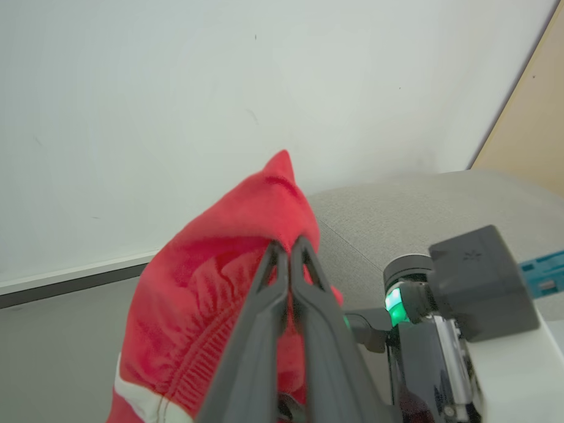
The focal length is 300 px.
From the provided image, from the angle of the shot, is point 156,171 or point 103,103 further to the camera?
point 156,171

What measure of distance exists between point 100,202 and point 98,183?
43mm

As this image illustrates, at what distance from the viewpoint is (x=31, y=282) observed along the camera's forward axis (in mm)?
602

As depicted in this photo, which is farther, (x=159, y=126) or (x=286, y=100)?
(x=286, y=100)

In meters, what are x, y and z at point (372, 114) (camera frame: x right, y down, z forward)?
(0.286, -0.307, 0.949)

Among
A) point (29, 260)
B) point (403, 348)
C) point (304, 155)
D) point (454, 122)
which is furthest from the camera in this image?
point (454, 122)

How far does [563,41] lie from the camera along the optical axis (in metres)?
1.18

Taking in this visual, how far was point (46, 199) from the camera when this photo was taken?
55.4 centimetres

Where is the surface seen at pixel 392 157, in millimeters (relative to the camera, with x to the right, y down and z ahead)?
(420, -205, 1143)

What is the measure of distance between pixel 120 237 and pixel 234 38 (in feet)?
1.64

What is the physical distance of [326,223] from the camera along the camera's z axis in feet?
1.88

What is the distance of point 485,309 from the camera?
4.00 inches

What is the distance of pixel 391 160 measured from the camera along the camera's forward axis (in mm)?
1147

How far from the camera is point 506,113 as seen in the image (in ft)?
4.59

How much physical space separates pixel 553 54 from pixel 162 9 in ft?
5.09

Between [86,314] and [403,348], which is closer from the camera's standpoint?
[403,348]

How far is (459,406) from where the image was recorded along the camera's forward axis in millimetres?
120

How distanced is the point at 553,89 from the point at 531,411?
168.0 centimetres

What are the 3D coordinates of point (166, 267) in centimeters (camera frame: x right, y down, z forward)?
(-4.6, 2.2, 11.7)

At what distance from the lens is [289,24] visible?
65.5 centimetres

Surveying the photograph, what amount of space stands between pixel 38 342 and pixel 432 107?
1.35m

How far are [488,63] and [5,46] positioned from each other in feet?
4.88

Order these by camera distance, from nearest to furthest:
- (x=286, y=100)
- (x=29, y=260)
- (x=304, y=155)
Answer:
(x=29, y=260) → (x=286, y=100) → (x=304, y=155)
